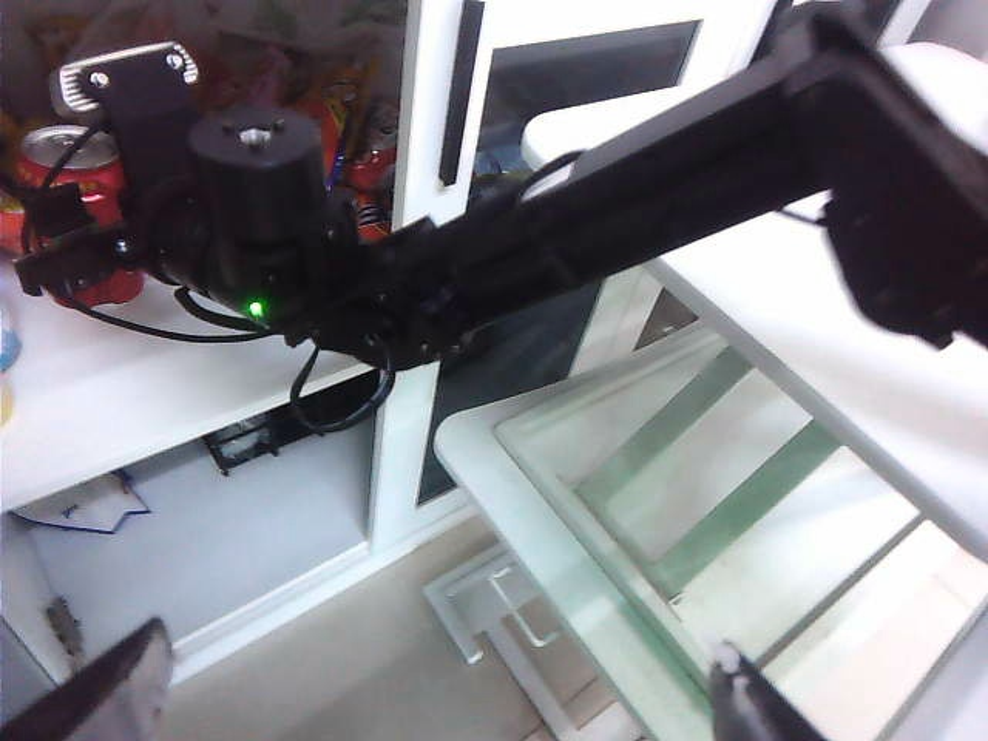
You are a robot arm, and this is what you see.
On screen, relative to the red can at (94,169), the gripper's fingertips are lower.
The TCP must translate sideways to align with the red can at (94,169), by 9 inches left.
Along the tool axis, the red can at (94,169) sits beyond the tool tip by 13 inches.
